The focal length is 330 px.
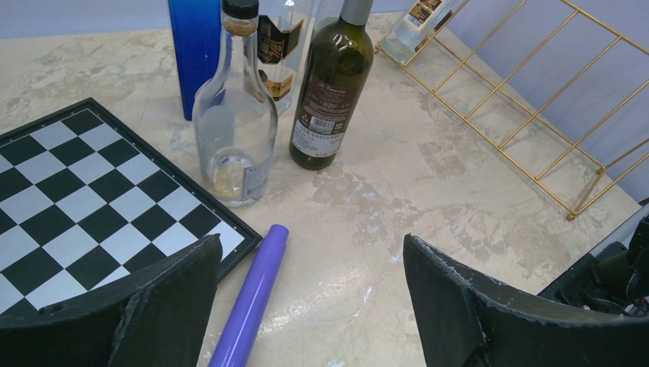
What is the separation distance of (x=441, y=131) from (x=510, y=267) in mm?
272

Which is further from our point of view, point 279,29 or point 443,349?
point 279,29

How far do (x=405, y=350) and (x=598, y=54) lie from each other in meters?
0.709

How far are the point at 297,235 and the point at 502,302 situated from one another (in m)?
0.368

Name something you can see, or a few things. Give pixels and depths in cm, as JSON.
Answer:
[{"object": "purple tube", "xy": [249, 306], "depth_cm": 33.6}]

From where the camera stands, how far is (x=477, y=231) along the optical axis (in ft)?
1.672

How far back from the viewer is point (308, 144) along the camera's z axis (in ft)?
1.468

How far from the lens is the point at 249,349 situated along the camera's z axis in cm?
32.2

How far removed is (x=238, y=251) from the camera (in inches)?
14.92

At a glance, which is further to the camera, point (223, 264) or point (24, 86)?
point (24, 86)

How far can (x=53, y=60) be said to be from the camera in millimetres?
494

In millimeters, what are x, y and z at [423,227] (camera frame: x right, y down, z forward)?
(139, 61, 488)

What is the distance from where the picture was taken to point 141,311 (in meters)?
0.080

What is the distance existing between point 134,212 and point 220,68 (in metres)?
0.198

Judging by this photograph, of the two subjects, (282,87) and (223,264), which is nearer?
(223,264)

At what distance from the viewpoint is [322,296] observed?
1.290 ft

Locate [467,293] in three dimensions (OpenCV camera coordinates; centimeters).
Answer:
(3.6, 2.8, 8.5)

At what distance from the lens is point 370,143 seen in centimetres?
56.1
